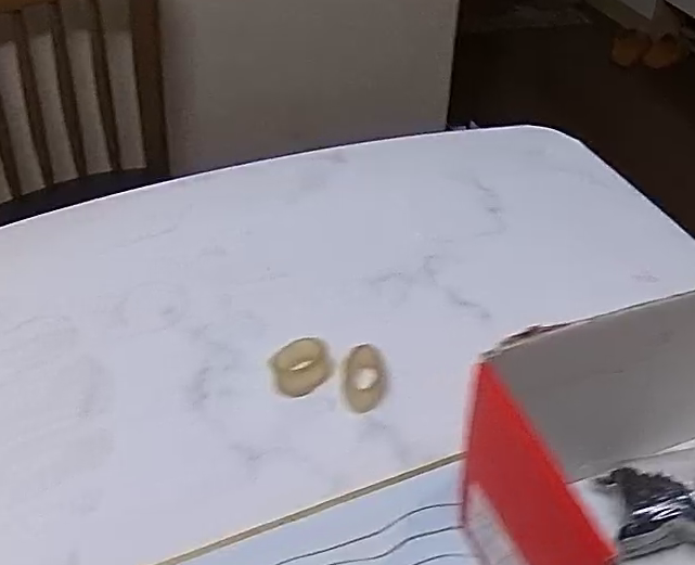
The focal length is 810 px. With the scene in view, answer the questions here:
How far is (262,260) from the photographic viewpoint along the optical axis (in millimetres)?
513

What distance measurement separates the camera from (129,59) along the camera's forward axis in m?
1.12

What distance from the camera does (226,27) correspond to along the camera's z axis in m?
1.23

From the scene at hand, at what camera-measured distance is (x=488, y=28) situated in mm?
2639

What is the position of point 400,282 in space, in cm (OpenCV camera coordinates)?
(3.2, 0.0, 49.5)

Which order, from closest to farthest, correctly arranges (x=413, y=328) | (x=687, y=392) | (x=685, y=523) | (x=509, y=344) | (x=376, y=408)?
(x=509, y=344) < (x=685, y=523) < (x=687, y=392) < (x=376, y=408) < (x=413, y=328)

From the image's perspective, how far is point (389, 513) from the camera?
372 mm

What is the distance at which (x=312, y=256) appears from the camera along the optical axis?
1.693 feet

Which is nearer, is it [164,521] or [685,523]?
[685,523]

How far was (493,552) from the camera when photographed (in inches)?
12.82

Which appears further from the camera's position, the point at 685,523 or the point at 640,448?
the point at 640,448

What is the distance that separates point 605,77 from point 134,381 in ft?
7.44

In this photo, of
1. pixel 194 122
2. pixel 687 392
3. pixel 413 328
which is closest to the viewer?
pixel 687 392

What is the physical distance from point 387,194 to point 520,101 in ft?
5.90

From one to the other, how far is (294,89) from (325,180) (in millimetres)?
823

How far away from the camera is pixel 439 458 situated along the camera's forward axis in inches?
15.60

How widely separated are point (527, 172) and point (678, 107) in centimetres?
193.6

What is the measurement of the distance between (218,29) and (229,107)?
0.470 ft

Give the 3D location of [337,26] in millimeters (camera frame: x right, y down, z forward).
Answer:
(-31, -424, 1308)

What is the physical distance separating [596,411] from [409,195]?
0.26 m

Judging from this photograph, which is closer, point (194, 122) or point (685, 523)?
point (685, 523)

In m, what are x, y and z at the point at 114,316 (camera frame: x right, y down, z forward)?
(-0.143, 0.016, 0.482)

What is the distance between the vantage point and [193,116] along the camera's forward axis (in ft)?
4.30
